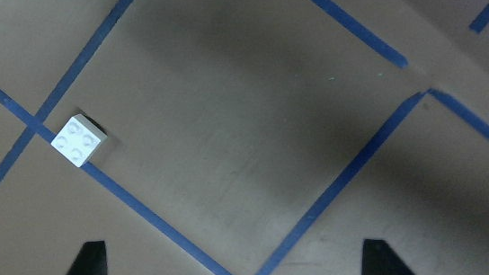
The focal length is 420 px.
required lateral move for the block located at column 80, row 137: Left.
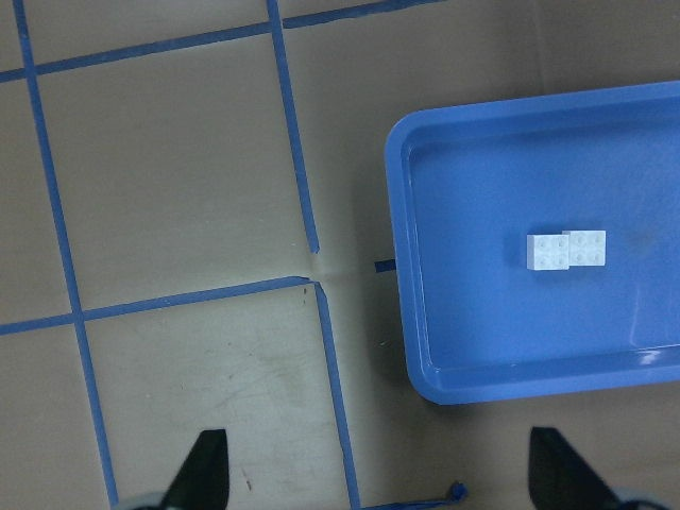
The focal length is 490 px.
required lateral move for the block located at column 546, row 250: Right.
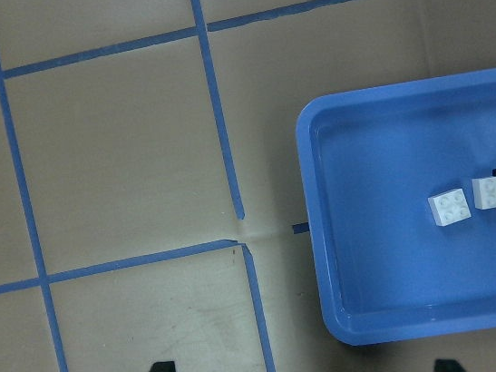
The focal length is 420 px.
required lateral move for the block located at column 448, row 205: Right.
